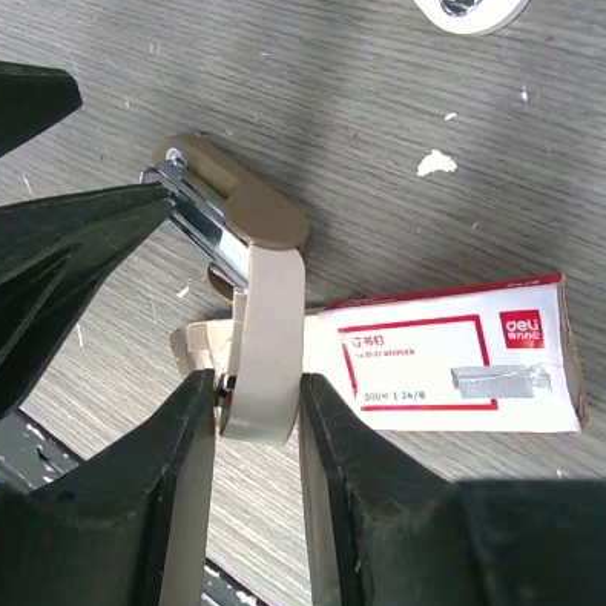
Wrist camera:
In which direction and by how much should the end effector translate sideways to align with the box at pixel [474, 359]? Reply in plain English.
57 mm to the right.
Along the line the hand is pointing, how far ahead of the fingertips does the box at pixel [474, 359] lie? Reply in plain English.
10 mm ahead.
